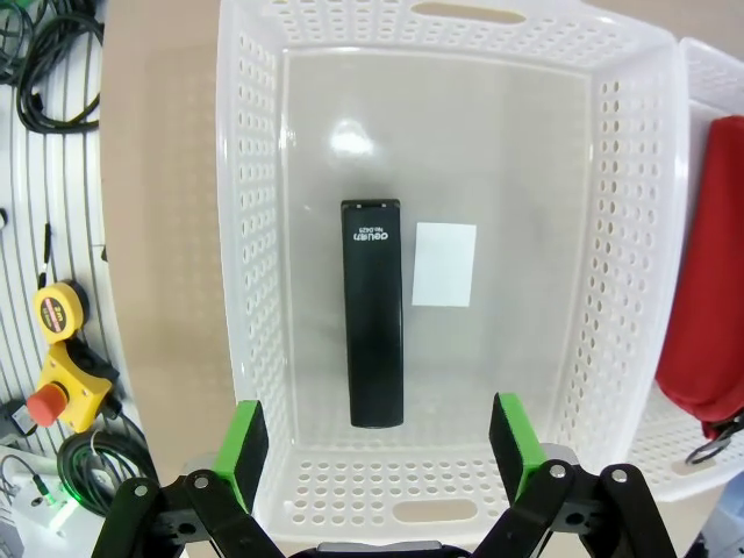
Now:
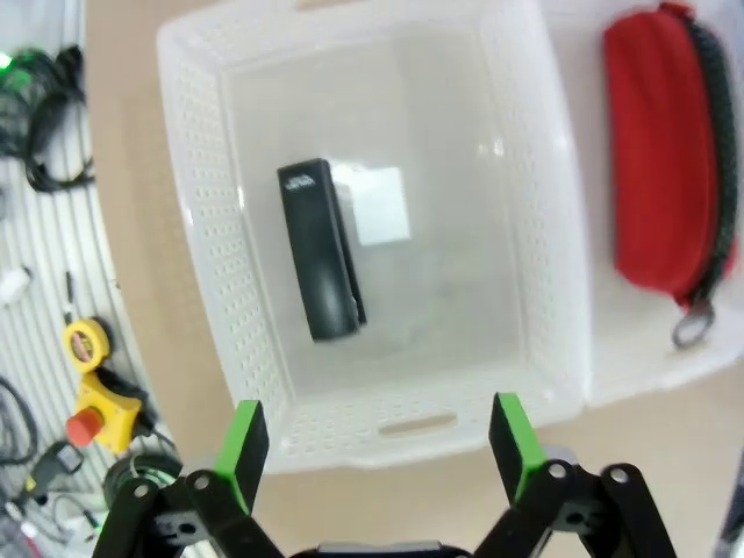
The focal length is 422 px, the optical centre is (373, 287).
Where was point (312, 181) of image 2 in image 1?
[385, 236]
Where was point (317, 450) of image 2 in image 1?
[325, 522]
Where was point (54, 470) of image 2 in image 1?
[7, 429]
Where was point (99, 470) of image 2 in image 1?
[55, 438]
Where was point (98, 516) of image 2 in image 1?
[47, 480]
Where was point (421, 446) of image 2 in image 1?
[437, 536]
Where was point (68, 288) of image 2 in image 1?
[45, 244]
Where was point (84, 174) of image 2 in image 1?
[84, 119]
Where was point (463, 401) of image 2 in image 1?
[480, 485]
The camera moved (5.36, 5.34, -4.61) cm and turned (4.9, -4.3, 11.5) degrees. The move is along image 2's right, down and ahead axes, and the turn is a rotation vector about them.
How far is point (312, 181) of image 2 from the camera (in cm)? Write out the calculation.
Same point in image 1: (385, 236)
Lens distortion: small
Corrected for the turn = (385, 236) rotated by (-4.9, 4.3, -11.5) degrees = (410, 267)
Shift in x = 410 - 312 = 98 px
Pixels from centre = 410 - 373 = 37 px
Depth = (focal length * move right - pixels from centre * move ahead) / shift = (422 * 5.36 - 37 * (-4.61)) / 98 = (2261.92 - (-170.57)) / 98 = 2432.49 / 98 = 24.8 cm
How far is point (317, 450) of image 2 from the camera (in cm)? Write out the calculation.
Same point in image 1: (325, 522)
Lens distortion: too large to triangulate
Depth ≈ 25.6 cm
